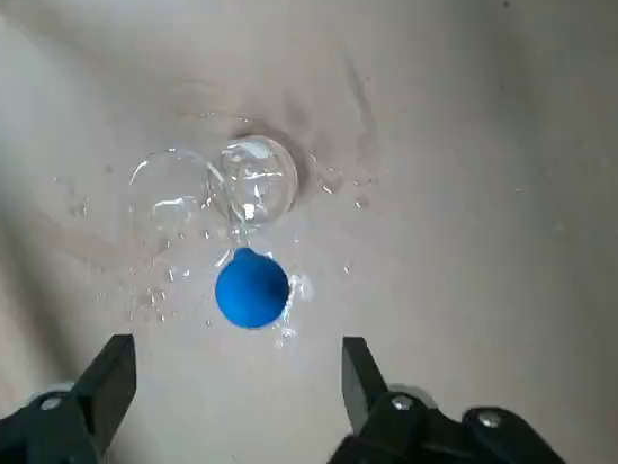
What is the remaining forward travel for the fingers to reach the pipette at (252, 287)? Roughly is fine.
3 cm
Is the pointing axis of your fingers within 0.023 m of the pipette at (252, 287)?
yep
